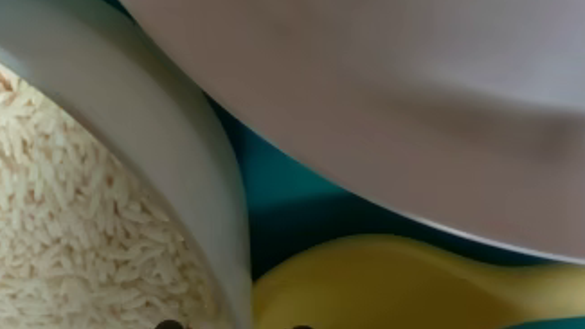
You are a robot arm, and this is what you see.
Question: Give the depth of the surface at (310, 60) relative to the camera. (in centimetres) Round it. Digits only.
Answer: 10

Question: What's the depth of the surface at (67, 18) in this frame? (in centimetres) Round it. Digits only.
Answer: 10

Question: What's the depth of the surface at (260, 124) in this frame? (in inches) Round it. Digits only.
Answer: 4

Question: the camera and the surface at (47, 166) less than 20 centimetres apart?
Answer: yes

